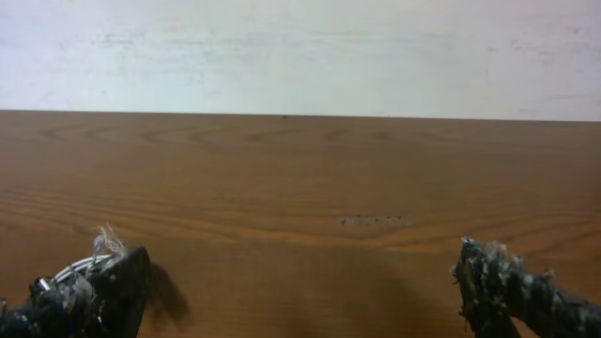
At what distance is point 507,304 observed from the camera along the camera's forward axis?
7.3cm

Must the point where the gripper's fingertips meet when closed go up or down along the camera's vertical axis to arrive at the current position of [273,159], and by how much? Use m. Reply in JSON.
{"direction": "up", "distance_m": 0.048}

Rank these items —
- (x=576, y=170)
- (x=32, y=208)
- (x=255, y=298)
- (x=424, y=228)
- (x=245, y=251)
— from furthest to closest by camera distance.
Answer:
1. (x=576, y=170)
2. (x=32, y=208)
3. (x=424, y=228)
4. (x=245, y=251)
5. (x=255, y=298)

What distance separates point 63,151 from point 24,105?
0.27m

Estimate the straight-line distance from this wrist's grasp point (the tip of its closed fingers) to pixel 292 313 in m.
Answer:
0.18

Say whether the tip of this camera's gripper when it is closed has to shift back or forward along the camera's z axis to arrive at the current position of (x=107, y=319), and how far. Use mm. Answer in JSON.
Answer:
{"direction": "back", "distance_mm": 17}

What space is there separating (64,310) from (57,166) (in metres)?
0.51

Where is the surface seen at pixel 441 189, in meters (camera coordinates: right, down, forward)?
(0.189, 0.028, 0.398)

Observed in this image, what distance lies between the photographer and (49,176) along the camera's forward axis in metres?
0.44

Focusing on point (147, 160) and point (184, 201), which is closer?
point (184, 201)

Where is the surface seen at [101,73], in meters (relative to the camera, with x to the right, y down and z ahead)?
(-0.387, -0.186, 0.597)

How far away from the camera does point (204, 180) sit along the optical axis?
423mm

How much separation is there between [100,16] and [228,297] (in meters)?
0.56

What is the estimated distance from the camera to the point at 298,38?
52.9cm

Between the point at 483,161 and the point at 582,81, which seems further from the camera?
the point at 582,81

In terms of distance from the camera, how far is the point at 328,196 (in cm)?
38.9

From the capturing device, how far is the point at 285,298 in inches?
10.59

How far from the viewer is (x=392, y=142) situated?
50.8 centimetres

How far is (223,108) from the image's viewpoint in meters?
0.61

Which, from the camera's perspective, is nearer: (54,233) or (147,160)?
(54,233)

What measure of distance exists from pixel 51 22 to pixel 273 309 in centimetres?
65.4

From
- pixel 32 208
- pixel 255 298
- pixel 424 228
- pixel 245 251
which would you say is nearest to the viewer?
pixel 255 298

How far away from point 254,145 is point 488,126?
0.43 meters

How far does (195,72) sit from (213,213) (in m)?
0.33

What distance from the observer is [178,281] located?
0.939 ft

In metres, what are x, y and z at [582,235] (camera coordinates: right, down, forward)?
(0.306, 0.073, 0.324)

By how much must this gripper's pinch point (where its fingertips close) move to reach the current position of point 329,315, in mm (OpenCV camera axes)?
(27, 90, 160)
